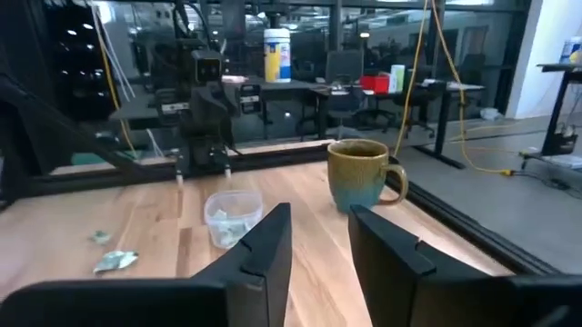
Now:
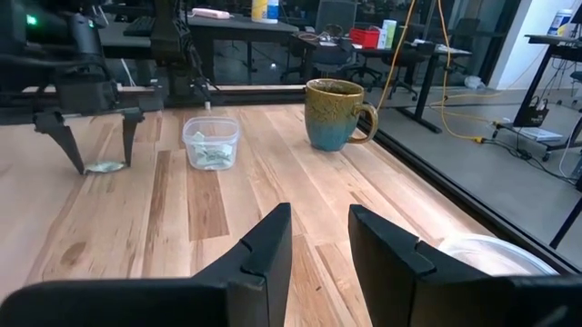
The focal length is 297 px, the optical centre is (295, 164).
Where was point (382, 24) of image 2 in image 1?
[390, 69]
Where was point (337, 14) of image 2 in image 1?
[346, 65]
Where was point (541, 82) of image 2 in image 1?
[563, 108]
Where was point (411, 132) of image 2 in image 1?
[433, 170]
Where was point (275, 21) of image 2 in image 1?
[288, 80]
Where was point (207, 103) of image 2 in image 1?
[227, 170]
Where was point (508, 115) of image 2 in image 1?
[534, 144]
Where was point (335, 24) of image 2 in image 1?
[344, 74]
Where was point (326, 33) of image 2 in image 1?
[336, 82]
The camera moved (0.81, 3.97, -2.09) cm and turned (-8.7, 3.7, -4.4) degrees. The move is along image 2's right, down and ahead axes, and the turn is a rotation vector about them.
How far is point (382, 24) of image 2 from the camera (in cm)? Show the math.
In image 1: (390, 69)
Lens distortion: small
Without the rotation = (390, 69) rotated by (8.7, -3.7, 4.4) degrees = (383, 26)
Disparity in y = 26 - 24 = 2 px, too small to triangulate
Depth by eye ~ 253.4 cm
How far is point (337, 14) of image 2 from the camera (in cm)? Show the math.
In image 1: (346, 65)
Lens distortion: small
Without the rotation = (346, 65) rotated by (8.7, -3.7, 4.4) degrees = (339, 17)
Disparity in y = 17 - 14 = 3 px, too small to triangulate
Depth by eye ~ 277.0 cm
